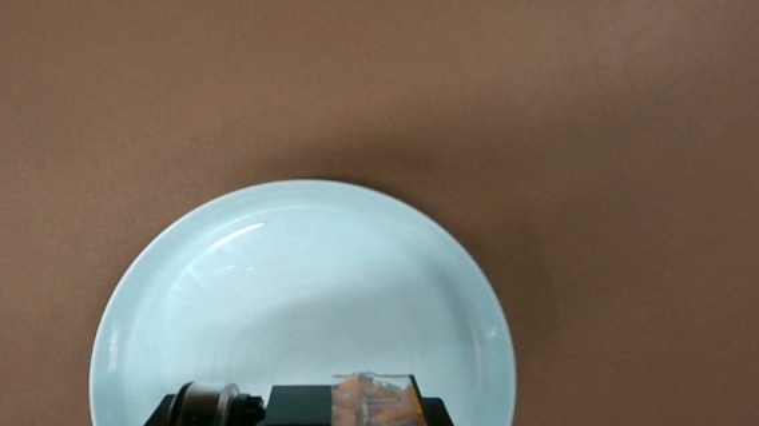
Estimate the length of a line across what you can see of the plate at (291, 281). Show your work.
Actual size ≈ 17.0 cm
Opposite edges: (104, 312), (503, 318)
Size in the image = sqrt((503 - 104)^2 + (318 - 312)^2) = 399 px
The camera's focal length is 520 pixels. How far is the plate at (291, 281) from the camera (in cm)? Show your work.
Depth = focal length * actual size / size in the image = 520 * 17.0 / 399 = 22.2 cm
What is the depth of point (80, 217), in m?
0.23
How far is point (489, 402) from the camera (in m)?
0.23
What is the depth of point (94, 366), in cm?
21.7
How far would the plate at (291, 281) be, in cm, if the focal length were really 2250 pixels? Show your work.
Depth = focal length * actual size / size in the image = 2250 * 17.0 / 399 = 95.9 cm
